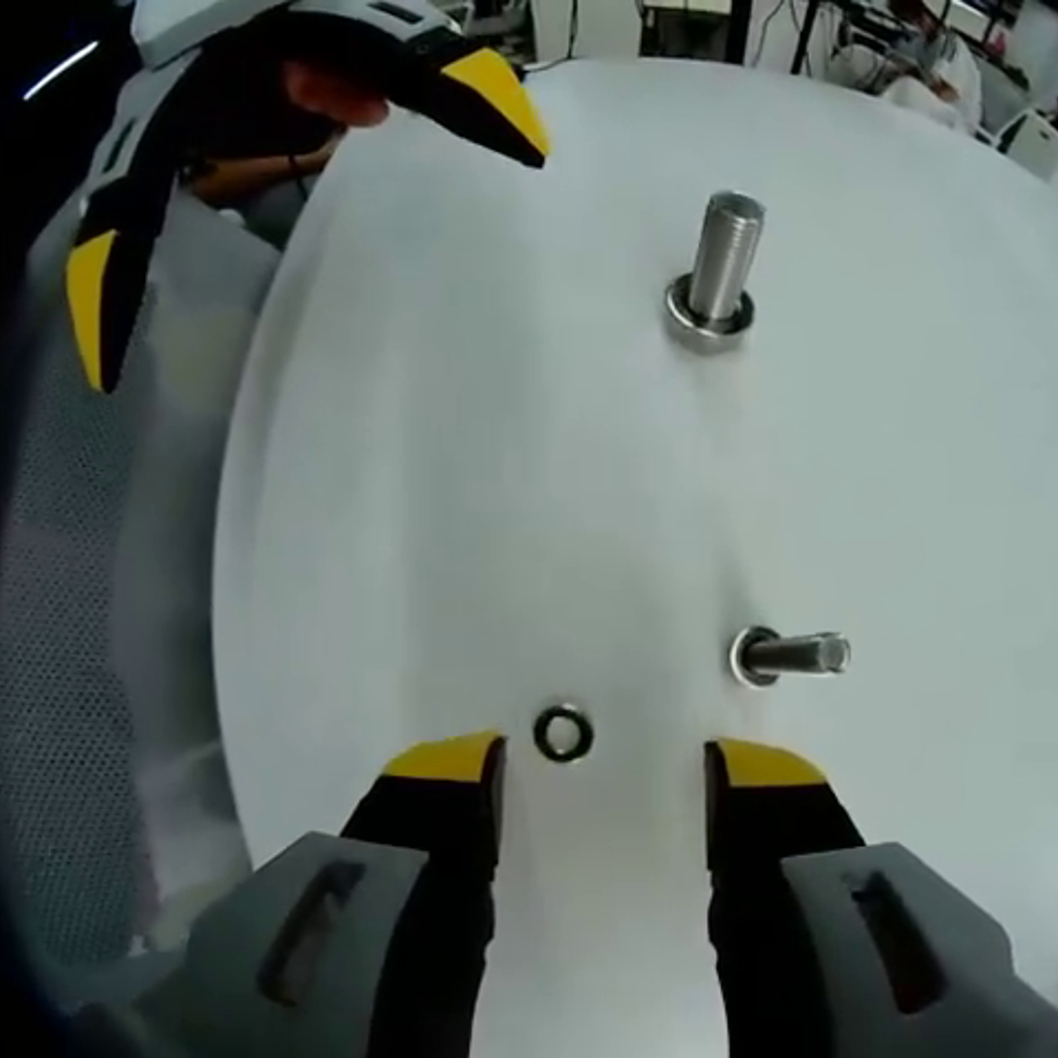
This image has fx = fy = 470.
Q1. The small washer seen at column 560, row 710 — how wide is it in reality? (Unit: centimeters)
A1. 1.9 centimeters

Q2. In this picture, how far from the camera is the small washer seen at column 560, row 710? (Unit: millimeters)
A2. 142 millimeters

